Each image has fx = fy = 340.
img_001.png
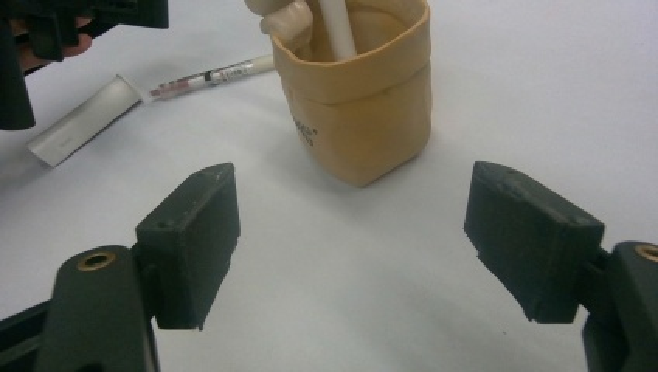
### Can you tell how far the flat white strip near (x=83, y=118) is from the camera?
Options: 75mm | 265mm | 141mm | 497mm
265mm

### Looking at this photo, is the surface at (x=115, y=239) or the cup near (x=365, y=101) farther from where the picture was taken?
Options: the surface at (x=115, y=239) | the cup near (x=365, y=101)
the surface at (x=115, y=239)

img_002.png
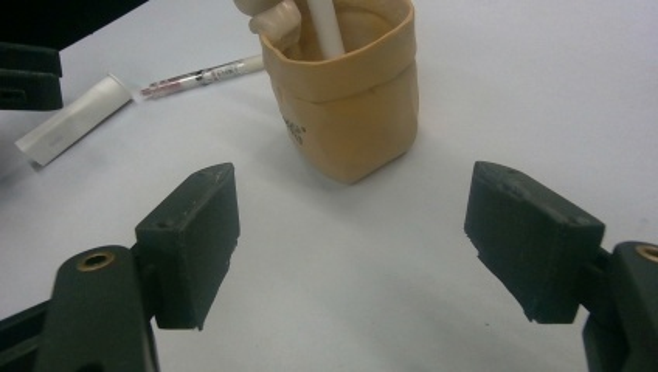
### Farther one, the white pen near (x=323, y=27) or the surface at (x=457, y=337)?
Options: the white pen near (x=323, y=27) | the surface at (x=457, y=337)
the white pen near (x=323, y=27)

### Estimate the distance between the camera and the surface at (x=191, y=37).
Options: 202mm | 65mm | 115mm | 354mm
354mm

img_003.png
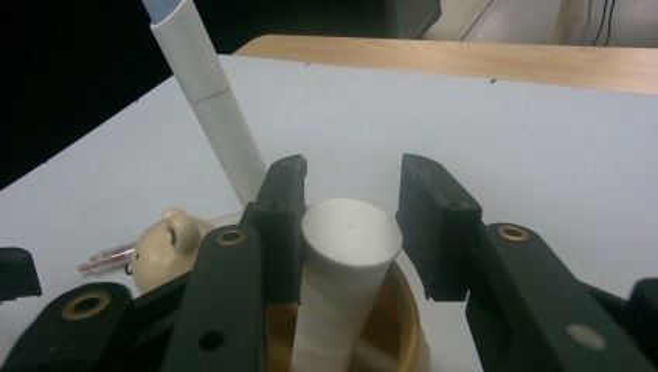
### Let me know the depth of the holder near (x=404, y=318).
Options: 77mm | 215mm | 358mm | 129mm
77mm

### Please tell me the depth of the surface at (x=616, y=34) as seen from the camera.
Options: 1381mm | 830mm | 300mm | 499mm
1381mm

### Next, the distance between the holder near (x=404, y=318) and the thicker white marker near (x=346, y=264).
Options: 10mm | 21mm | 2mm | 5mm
21mm

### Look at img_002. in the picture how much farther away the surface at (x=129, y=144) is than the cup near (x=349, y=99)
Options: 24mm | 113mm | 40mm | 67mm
113mm

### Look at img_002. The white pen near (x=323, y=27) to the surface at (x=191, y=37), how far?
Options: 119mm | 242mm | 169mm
242mm

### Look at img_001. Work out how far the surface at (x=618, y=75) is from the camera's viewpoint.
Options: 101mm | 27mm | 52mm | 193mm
193mm

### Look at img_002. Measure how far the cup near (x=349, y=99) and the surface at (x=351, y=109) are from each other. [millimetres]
5mm

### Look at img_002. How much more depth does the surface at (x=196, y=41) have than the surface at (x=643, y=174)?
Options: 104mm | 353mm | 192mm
192mm

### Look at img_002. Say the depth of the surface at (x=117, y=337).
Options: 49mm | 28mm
49mm

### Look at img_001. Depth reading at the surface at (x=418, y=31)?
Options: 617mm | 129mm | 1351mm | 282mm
129mm

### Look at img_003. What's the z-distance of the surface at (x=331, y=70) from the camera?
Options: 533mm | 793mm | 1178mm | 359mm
359mm

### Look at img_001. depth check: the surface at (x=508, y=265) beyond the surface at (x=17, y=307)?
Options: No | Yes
No

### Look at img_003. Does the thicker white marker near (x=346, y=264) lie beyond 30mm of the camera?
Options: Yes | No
Yes

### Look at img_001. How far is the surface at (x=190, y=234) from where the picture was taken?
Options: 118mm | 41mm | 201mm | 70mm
70mm

